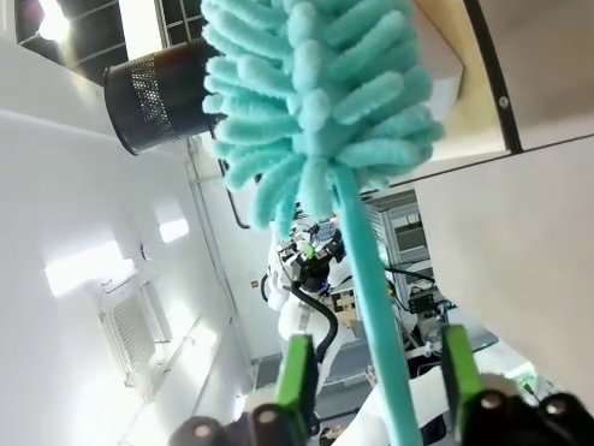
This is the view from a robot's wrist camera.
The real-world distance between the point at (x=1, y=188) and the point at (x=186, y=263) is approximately 288 cm.
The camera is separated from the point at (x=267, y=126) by 16 cm.
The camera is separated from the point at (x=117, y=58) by 496 cm.
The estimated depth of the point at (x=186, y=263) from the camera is 470 cm.
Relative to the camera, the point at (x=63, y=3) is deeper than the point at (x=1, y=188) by 279 cm.
